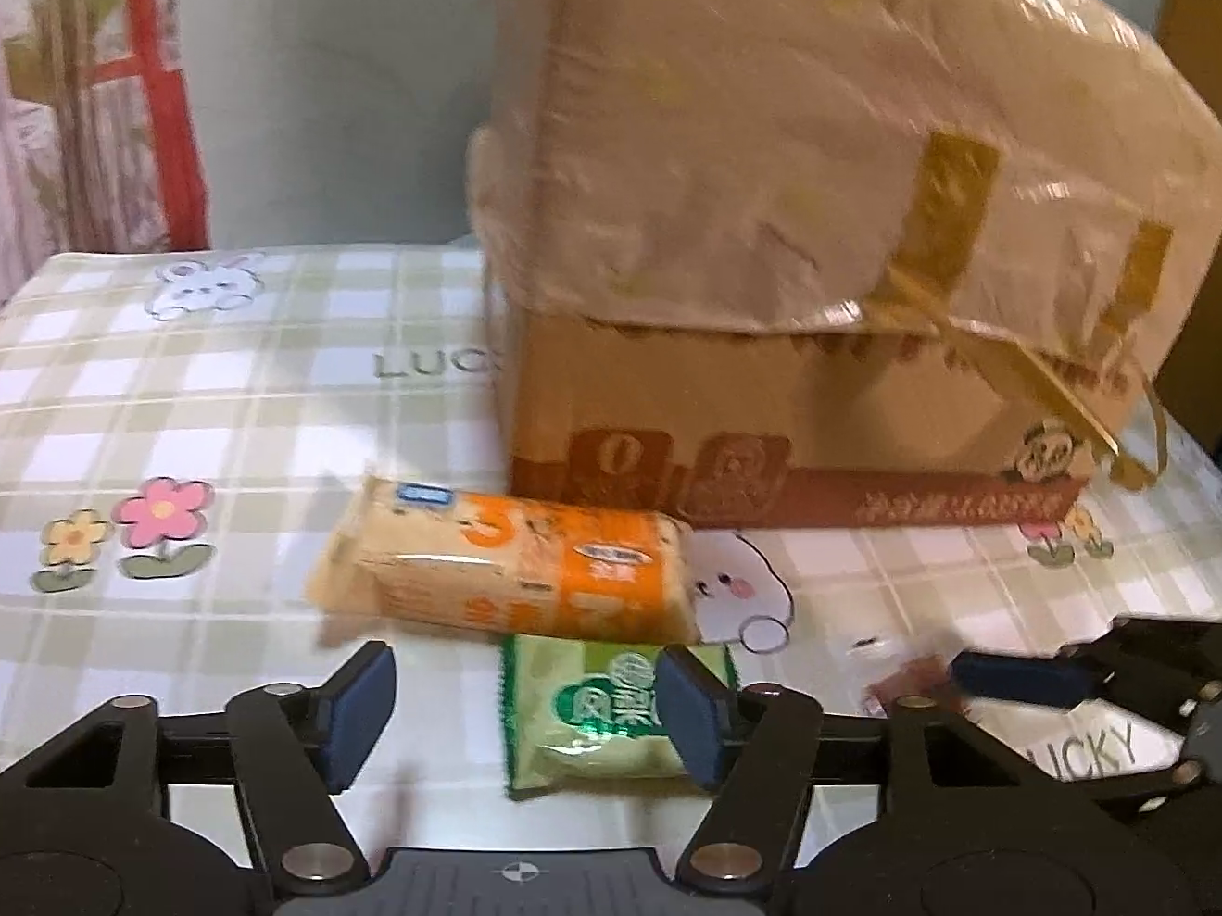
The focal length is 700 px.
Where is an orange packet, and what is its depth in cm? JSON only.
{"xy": [507, 576], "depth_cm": 20.3}
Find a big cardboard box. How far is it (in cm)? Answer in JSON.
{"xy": [812, 257], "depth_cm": 17.2}
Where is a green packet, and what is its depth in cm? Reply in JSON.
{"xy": [589, 719], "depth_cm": 18.4}
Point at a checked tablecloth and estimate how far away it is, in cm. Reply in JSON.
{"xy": [70, 385], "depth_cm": 29.3}
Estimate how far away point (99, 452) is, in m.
0.262
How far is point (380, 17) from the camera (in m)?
0.982
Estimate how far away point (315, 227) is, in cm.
114.6
